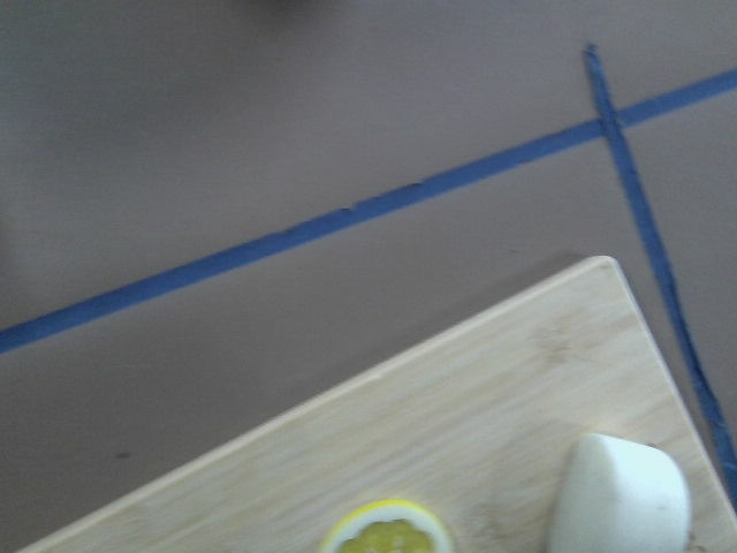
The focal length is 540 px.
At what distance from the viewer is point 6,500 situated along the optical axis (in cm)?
22.7

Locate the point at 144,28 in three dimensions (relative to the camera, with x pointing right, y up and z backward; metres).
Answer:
(-0.101, 0.113, -0.241)

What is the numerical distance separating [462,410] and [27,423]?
0.614 ft

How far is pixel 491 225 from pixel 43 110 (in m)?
0.207

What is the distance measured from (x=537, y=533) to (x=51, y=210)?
0.253m

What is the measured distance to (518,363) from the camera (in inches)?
9.09

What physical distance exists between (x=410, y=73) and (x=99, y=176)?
0.149m

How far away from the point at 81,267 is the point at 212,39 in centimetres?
11.8

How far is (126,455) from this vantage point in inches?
9.15

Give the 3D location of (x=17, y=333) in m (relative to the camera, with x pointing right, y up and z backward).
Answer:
(-0.152, -0.023, -0.231)

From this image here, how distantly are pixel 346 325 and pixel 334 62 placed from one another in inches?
4.79

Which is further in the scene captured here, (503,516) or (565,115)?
(565,115)

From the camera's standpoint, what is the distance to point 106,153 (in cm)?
23.7

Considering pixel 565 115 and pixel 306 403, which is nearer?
pixel 306 403

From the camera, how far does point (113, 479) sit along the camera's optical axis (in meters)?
0.231

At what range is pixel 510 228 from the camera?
0.251 m

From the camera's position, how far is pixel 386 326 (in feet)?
0.800

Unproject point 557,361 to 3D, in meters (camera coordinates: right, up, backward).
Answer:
(0.082, -0.035, -0.232)

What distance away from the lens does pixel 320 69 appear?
248 mm

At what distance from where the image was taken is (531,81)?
0.842 ft

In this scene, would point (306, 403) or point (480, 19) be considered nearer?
point (306, 403)
